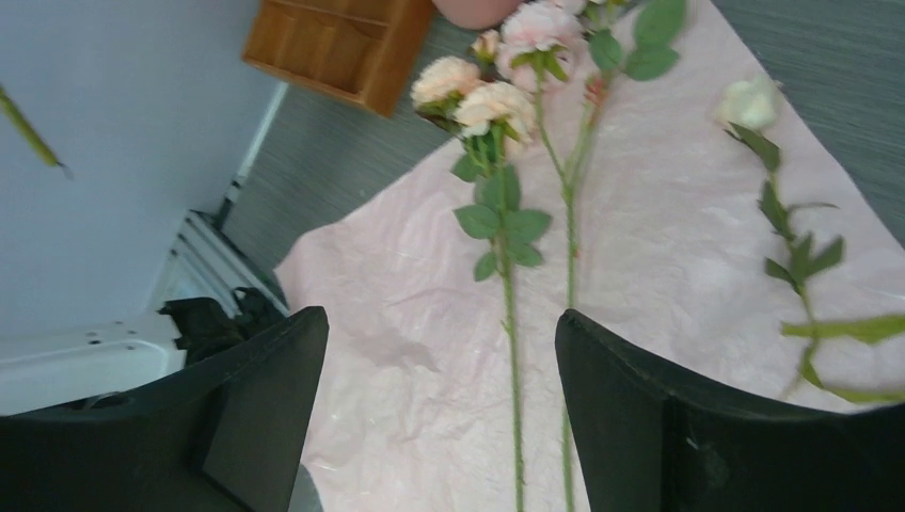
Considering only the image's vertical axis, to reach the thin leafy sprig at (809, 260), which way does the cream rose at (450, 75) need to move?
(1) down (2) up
(1)

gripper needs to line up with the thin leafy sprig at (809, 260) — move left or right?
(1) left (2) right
(2)

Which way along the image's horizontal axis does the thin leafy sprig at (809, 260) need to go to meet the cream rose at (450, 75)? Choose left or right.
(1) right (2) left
(2)

